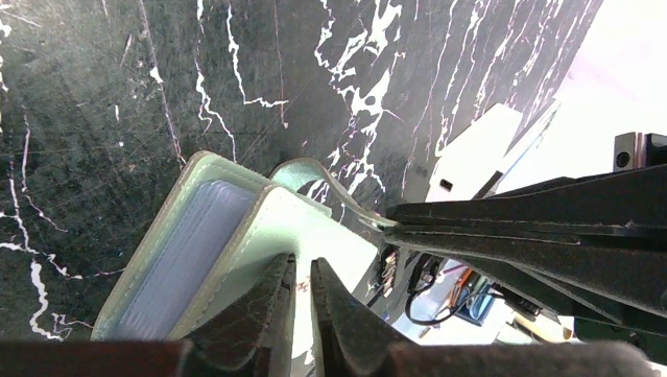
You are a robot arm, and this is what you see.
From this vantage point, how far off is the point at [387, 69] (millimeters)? Roughly 198 millimeters.
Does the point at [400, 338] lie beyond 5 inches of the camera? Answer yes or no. No.
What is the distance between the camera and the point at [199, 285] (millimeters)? Roughly 121 millimeters.
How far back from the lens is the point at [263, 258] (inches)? About 5.0 inches from the camera.
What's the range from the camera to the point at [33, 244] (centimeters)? Depth: 9.8 centimeters.
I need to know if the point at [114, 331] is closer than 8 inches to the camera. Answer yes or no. Yes.
